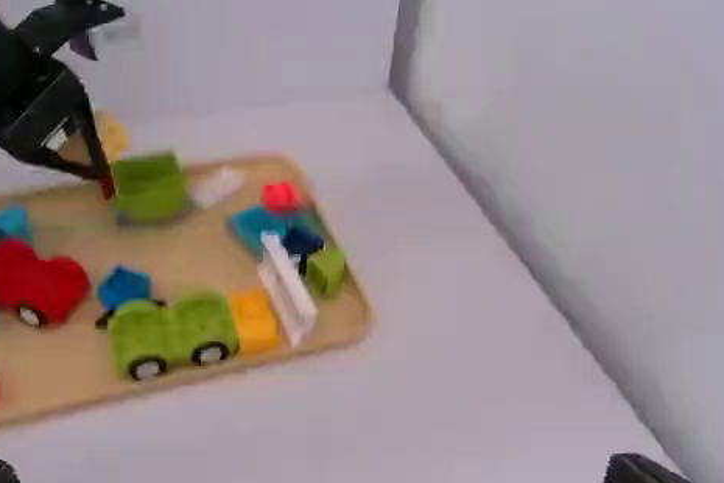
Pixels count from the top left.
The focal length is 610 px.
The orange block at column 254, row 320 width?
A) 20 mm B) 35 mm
B
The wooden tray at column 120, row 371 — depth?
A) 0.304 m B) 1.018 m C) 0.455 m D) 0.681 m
C
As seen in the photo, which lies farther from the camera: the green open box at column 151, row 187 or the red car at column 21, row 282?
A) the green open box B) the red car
A
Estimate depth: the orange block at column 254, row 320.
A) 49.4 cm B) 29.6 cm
A
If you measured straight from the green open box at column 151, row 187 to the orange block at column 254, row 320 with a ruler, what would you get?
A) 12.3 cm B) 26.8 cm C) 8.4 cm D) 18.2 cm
D
